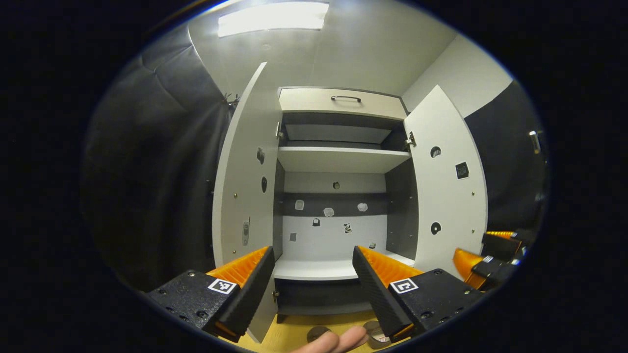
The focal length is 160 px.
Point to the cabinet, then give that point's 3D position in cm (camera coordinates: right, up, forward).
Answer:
(338, 100), at (10.0, 34.9, 53.6)

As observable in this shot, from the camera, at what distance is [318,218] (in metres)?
0.67

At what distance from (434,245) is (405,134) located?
45.8 centimetres

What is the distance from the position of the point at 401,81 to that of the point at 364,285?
233.3 centimetres

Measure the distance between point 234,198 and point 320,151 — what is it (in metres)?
0.35

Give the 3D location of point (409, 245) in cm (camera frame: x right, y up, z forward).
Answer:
(35.2, -27.6, 44.7)

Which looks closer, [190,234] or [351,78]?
[190,234]

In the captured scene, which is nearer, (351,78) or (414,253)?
(414,253)

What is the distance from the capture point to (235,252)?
18.5 cm

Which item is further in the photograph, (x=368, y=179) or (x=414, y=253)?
(x=368, y=179)

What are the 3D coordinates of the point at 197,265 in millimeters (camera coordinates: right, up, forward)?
(-518, -441, 454)

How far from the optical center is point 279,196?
597 millimetres

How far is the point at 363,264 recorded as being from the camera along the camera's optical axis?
0.11 metres

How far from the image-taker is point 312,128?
2.083 ft

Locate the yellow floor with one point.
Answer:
(294,336)

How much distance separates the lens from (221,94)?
2.355 feet

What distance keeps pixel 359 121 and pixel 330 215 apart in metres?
0.47

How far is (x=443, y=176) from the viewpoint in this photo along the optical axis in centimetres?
31.8

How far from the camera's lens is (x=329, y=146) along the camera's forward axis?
2.476 feet
